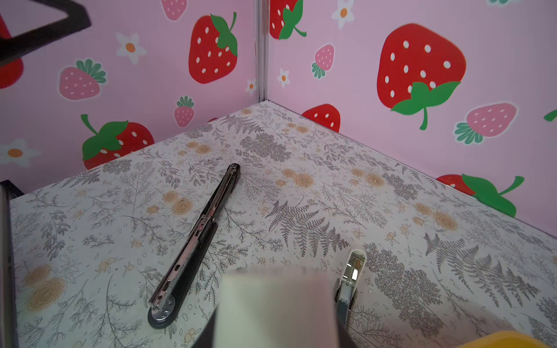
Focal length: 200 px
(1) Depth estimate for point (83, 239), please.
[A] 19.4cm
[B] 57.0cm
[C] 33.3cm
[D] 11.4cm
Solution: C
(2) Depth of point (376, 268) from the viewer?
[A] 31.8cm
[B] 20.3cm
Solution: A
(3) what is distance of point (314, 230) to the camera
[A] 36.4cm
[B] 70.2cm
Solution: A
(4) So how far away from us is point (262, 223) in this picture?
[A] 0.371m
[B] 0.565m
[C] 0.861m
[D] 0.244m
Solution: A
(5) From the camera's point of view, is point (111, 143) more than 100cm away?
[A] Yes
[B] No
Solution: B
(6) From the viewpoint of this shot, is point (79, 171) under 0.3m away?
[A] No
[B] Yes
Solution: A
